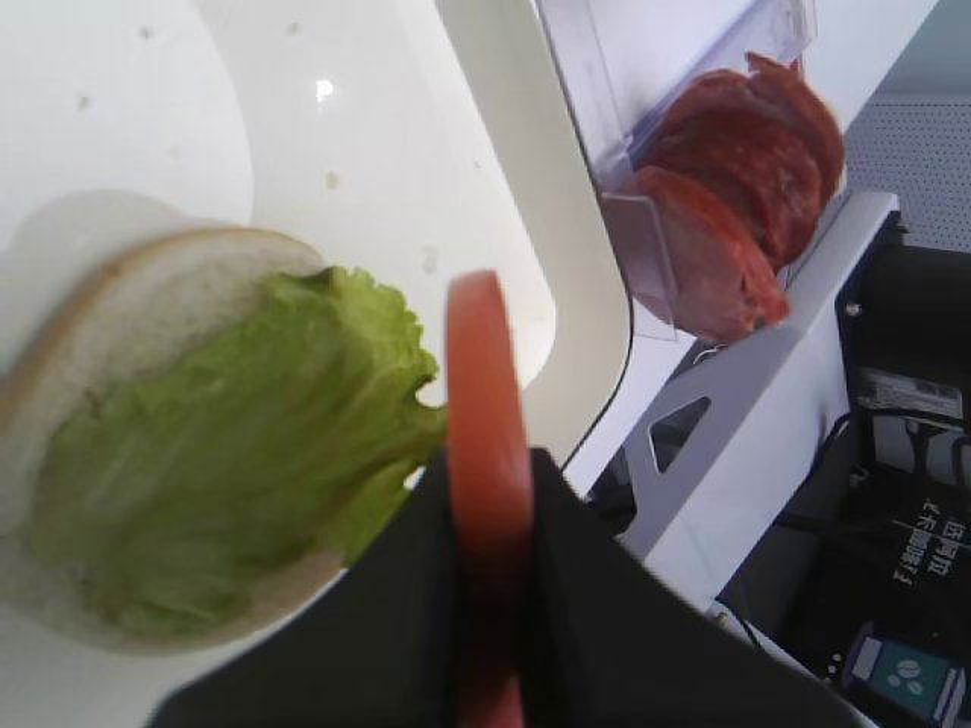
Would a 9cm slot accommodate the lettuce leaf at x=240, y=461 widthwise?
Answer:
yes
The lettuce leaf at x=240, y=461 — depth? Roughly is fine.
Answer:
15cm
